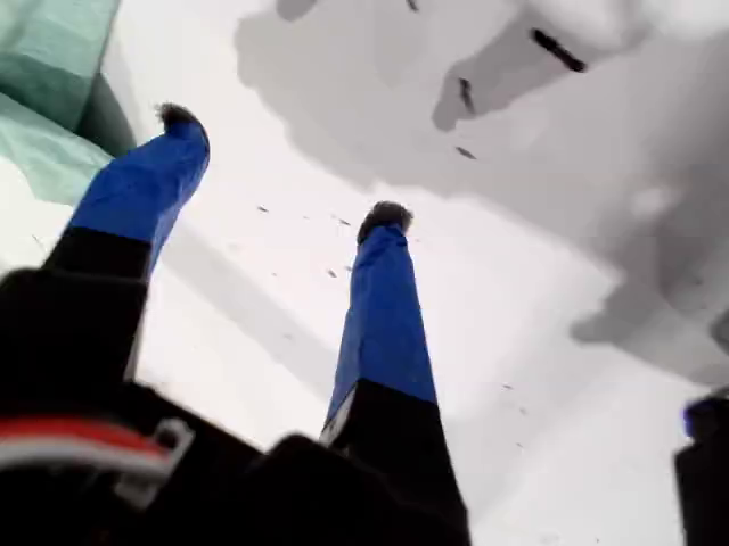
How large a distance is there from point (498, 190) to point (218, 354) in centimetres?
18.2

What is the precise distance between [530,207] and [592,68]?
4.2 cm

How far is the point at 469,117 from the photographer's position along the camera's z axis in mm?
156

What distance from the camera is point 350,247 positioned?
206 millimetres

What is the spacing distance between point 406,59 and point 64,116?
15.2 centimetres

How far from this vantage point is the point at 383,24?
0.494 feet

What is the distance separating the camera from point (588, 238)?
0.531 feet

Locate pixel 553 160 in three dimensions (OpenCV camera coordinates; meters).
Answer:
(0.052, -0.031, 0.153)

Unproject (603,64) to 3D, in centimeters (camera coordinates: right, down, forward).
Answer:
(5.7, -5.0, 13.4)

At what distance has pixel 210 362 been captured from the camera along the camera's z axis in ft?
0.979

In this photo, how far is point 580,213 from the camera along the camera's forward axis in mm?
159

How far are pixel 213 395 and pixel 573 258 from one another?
0.225m

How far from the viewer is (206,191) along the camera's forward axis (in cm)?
22.2

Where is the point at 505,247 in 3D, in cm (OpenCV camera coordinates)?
(4.5, -0.8, 17.6)

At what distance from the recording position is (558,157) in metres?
0.152

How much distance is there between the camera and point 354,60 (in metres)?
0.161
